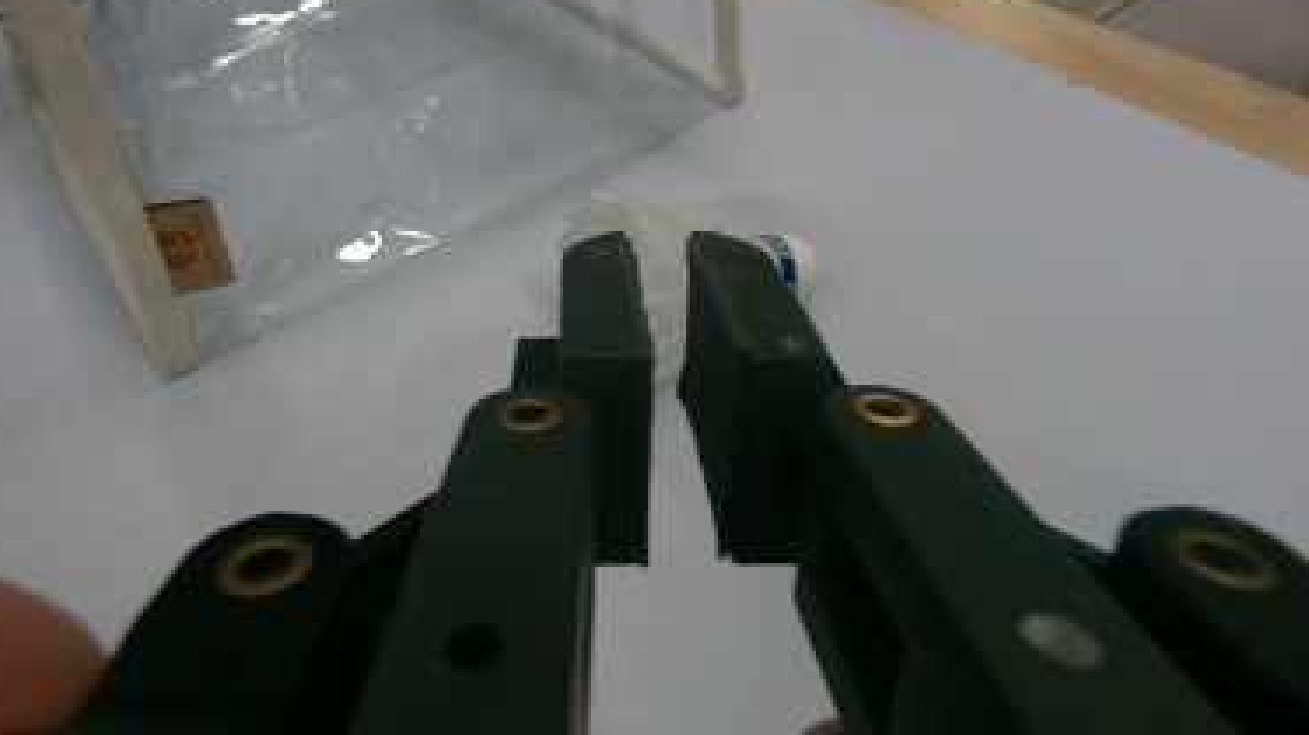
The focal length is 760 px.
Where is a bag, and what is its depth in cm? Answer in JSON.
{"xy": [351, 54], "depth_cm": 37.3}
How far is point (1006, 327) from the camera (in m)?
0.248
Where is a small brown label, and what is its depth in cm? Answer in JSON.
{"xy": [183, 250], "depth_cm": 22.4}
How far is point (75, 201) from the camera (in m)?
0.297
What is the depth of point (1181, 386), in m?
0.230
